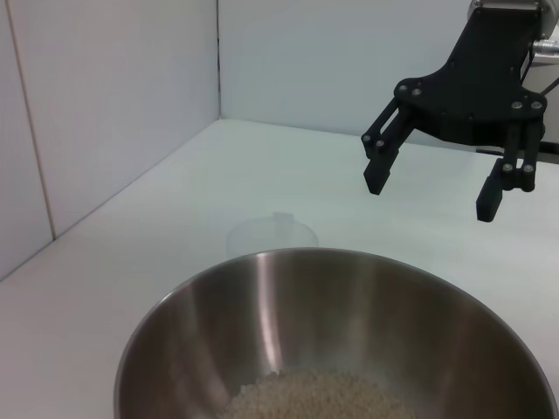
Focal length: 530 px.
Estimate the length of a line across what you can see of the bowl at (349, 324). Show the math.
True span ~ 21.7 cm
Opposite edges: (134, 333), (515, 333)
Span in the image = 515 - 134 = 381 px
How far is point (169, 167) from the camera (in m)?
0.694
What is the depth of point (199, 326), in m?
0.346
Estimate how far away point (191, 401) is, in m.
0.332
